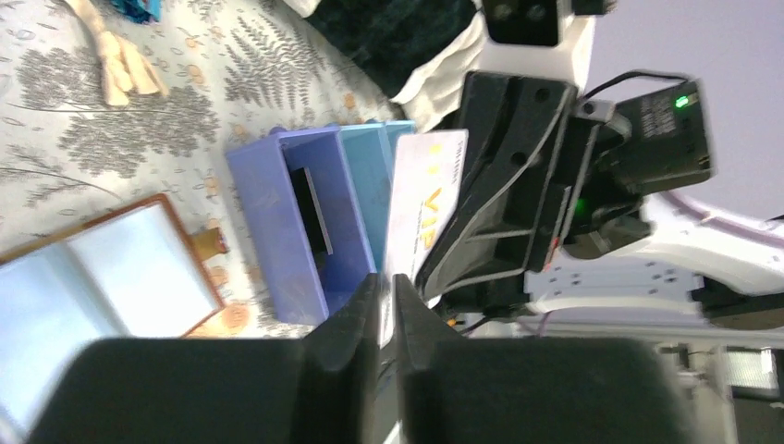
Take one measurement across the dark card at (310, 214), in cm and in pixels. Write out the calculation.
True size ~ 8.2 cm
Endpoints: (298, 170), (322, 253)
Apparent size = sqrt((322 - 298)**2 + (253 - 170)**2) = 86 px
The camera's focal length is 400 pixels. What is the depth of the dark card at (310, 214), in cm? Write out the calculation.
Distance = focal length * true size / apparent size = 400 * 8.2 / 86 = 38.1 cm
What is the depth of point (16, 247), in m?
0.231
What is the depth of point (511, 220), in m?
0.217
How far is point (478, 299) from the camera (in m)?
0.603
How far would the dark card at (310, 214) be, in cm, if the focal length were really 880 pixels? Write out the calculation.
Distance = focal length * true size / apparent size = 880 * 8.2 / 86 = 83.9 cm
